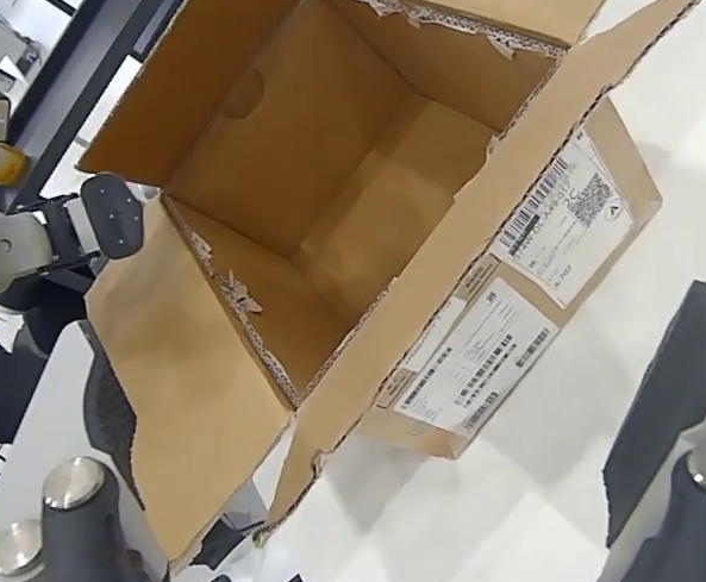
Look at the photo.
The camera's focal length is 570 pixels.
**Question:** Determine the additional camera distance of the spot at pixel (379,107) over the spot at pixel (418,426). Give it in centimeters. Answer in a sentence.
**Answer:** The spot at pixel (379,107) is 21 cm farther back.

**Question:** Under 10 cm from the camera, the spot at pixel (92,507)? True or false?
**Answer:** True

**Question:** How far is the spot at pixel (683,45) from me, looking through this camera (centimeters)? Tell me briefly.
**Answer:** Maybe 39 cm.

